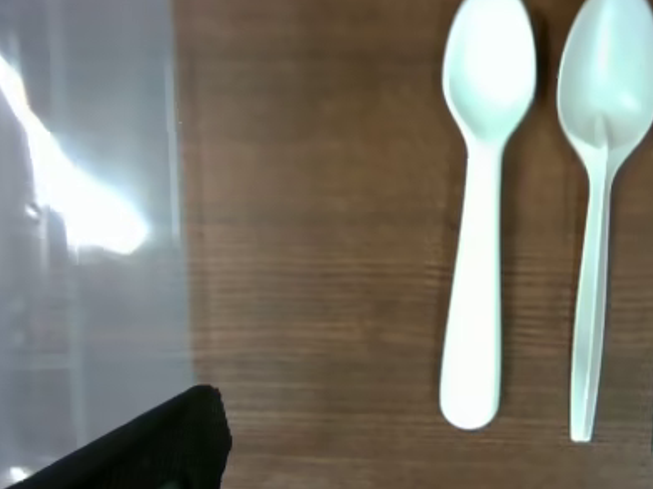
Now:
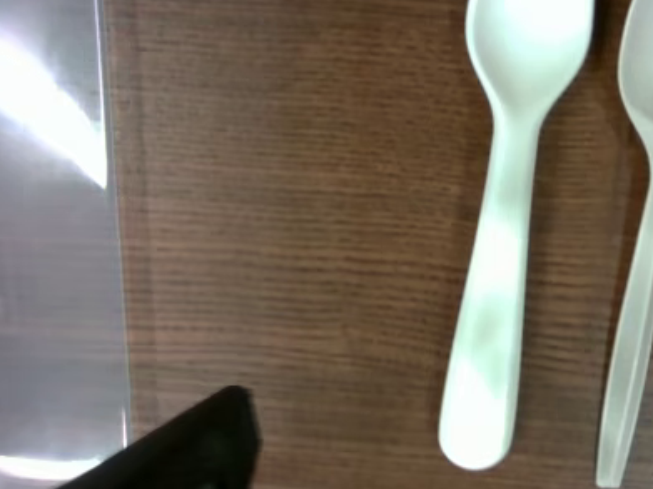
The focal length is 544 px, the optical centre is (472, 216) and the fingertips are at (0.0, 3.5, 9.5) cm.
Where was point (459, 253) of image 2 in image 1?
[448, 256]
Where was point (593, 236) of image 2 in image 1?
[551, 233]
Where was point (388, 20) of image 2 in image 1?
[383, 81]
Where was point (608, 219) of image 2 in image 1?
[562, 219]
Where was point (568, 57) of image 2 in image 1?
[520, 100]
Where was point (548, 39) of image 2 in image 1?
[503, 87]
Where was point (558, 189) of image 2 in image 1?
[521, 199]
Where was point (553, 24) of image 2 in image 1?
[507, 75]
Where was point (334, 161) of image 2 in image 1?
[348, 188]
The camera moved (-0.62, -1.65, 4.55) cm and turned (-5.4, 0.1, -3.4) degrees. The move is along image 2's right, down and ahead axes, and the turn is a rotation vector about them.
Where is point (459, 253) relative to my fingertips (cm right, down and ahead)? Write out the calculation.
Same point in image 1: (448, 256)
Lens distortion: small
With the camera's turn undone = (448, 256) rotated by (5.4, -0.1, 3.4) degrees = (446, 203)
Parallax in y = 203 - 253 = -50 px
Pixels from centre = 203 - 216 = -13 px
Depth = (focal length * move down - pixels from centre * move ahead) / parallax = (544 * (-1.65) - (-13) * 4.55) / (-50) = (-897.6 - (-59.15)) / (-50) = -838.45 / (-50) = 16.8 cm
Right of the camera = (x - centre x) * depth / focal length = (459 - 472) * 16.8 / 544 = -0.4 cm
Down from the camera = (y - centre y) * depth / focal length = (253 - 216) * 16.8 / 544 = 1.1 cm
Offset = (right, down, depth) - fingertips = (-0.4, 1.1, 16.8) - (0.0, 3.5, 9.5) = (-0.4, -2.4, 7.3) cm
Between the fingers? no
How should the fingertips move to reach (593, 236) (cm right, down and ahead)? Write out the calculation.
Same point in image 1: (551, 233)
Lens distortion: small
With the camera's turn undone = (551, 233) rotated by (5.4, -0.1, 3.4) degrees = (550, 186)
Parallax in y = 186 - 236 = -50 px
Pixels from centre = 186 - 216 = -30 px
Depth = (focal length * move down - pixels from centre * move ahead) / parallax = (544 * (-1.65) - (-30) * 4.55) / (-50) = (-897.6 - (-136.5)) / (-50) = -761.1 / (-50) = 15.2 cm
Right of the camera = (x - centre x) * depth / focal length = (593 - 472) * 15.2 / 544 = 3.4 cm
Down from the camera = (y - centre y) * depth / focal length = (236 - 216) * 15.2 / 544 = 0.6 cm
Offset = (right, down, depth) - fingertips = (3.4, 0.6, 15.2) - (0.0, 3.5, 9.5) = (3.4, -2.9, 5.7) cm
Between the fingers? no
